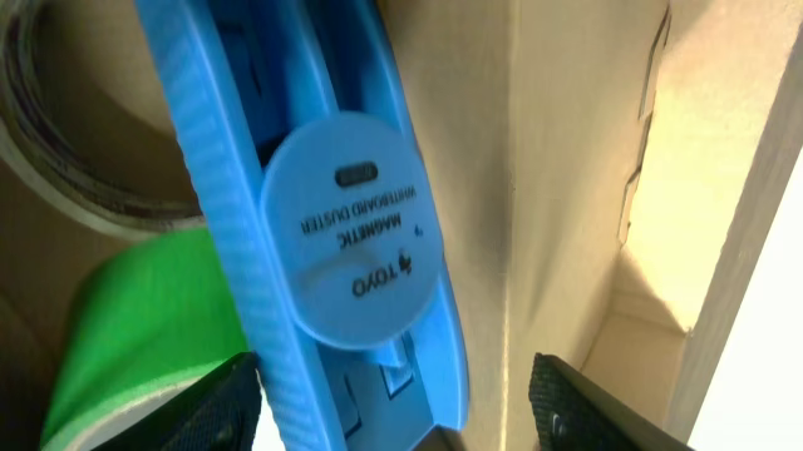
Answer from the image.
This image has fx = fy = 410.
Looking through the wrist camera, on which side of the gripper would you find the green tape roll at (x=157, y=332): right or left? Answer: left
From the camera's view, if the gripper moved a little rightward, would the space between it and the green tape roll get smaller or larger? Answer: larger
